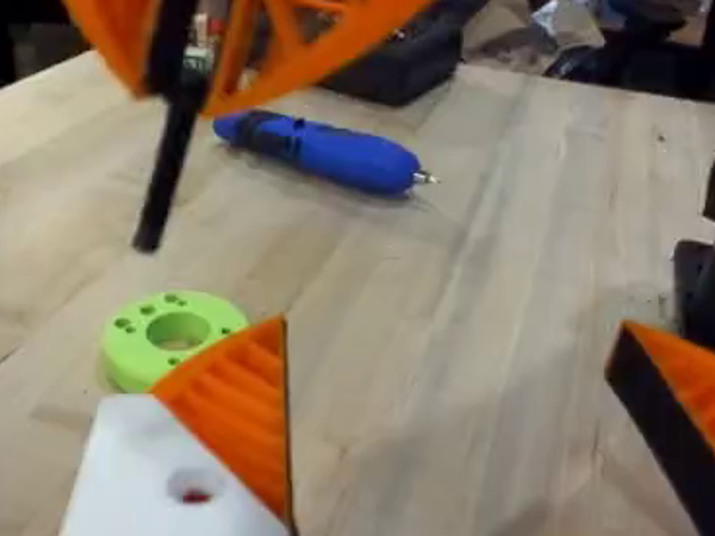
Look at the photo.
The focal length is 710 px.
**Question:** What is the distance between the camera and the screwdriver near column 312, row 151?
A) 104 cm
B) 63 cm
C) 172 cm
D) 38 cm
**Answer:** B

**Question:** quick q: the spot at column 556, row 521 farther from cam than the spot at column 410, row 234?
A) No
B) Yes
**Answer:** A

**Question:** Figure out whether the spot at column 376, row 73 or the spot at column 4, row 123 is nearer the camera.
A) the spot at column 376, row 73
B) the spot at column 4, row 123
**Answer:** B

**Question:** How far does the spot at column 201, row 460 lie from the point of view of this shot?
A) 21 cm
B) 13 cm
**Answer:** B

